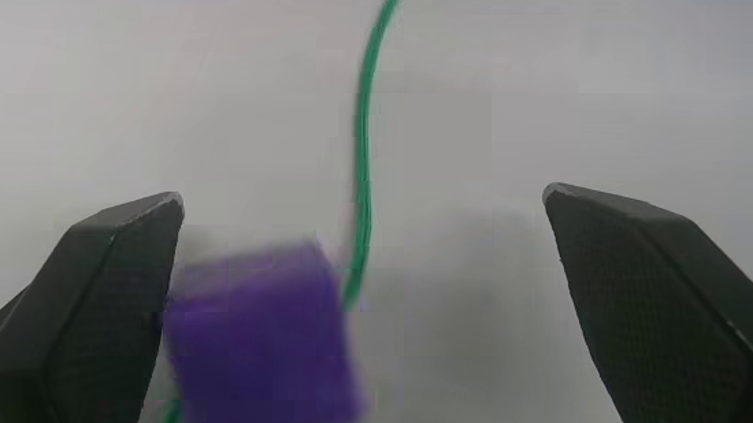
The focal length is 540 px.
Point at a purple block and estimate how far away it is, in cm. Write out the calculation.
Pixel: (253, 322)
Opposite edges: (177, 373), (345, 338)
Apparent span = sqrt((345 - 177)^2 + (373 - 338)^2) = 172 px
Physical span ≈ 2.7 cm
Distance = focal length * physical span / apparent span = 540 * 2.7 / 172 = 8.5 cm
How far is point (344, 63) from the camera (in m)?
0.142
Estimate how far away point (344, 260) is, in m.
0.118
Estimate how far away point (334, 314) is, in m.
0.092
